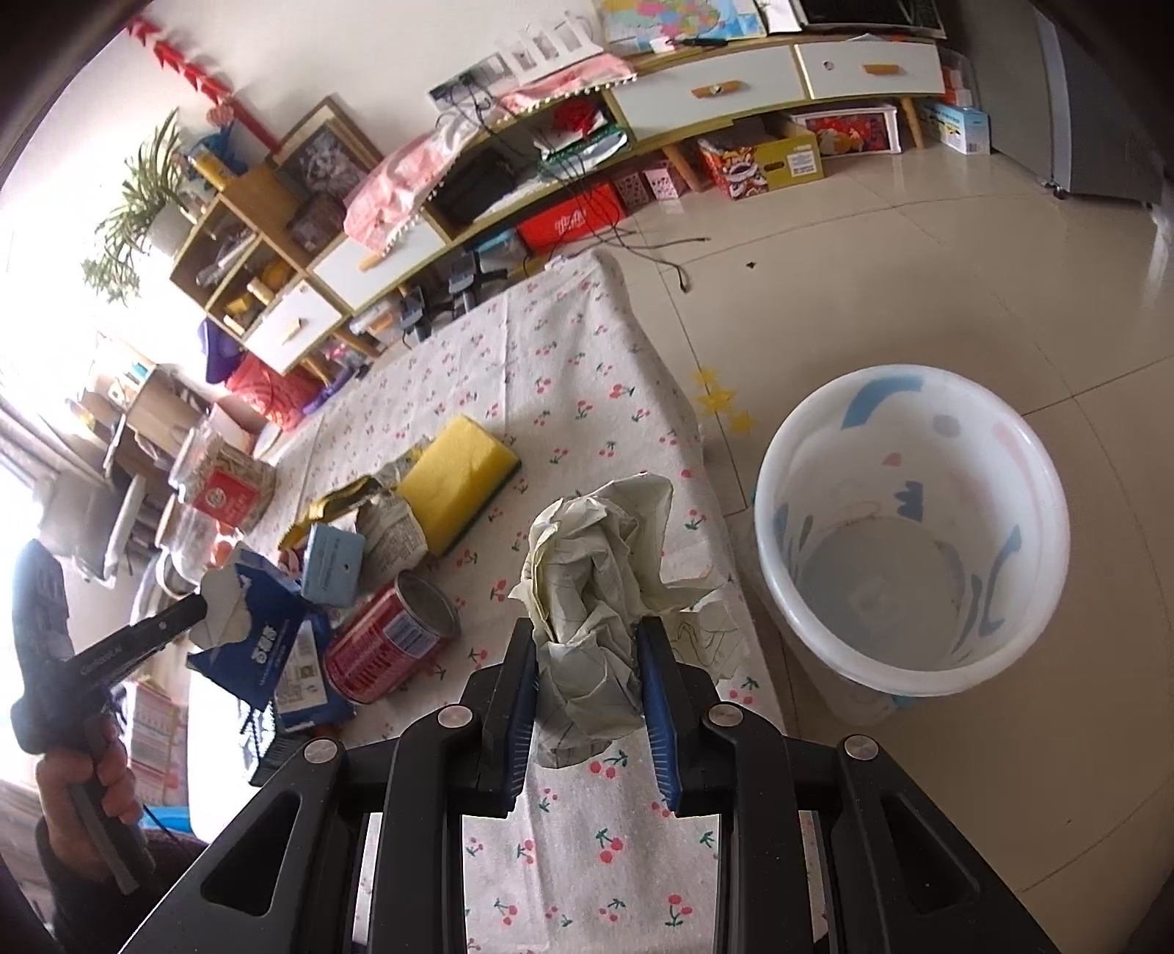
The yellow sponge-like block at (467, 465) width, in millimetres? 75 mm.
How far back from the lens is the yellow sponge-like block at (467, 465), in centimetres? 28.5 cm.
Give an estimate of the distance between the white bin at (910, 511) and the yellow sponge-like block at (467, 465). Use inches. 14.4 in.
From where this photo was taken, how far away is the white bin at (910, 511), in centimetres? 32.5 cm.
